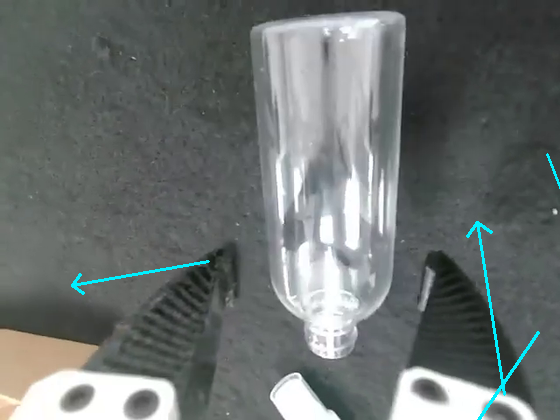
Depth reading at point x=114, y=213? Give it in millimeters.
200 mm
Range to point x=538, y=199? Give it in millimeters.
122 mm
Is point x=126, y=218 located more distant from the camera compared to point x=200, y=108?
Yes
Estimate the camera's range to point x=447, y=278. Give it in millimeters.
107 mm
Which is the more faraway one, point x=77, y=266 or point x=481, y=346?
Point x=77, y=266
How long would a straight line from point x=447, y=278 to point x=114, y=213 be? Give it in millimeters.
159 mm
